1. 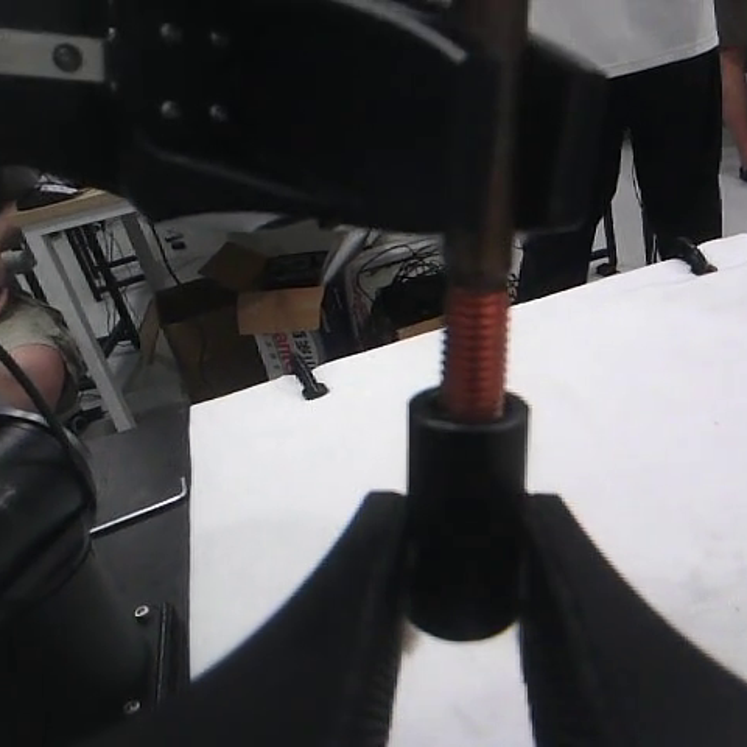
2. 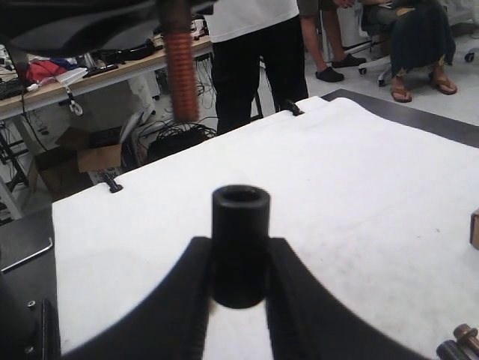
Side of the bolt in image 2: right.
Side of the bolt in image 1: left.
